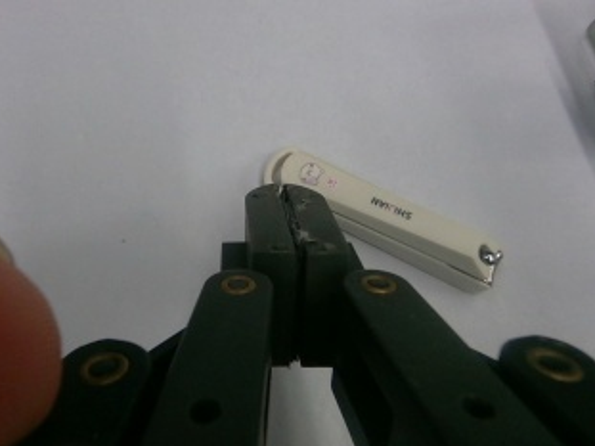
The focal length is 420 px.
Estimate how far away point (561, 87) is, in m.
0.143
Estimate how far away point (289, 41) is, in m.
0.145
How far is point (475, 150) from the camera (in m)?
0.135
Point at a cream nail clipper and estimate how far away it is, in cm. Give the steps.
Position in the image: (450, 251)
Endpoints: (269, 159), (493, 271)
Span in pixels = √((493 − 269)² + (271 − 159)²) = 250 px
Actual span ≈ 7.0 cm
Distance from the camera = focal length × actual span / span in pixels = 420 × 7.0 / 250 = 11.8 cm
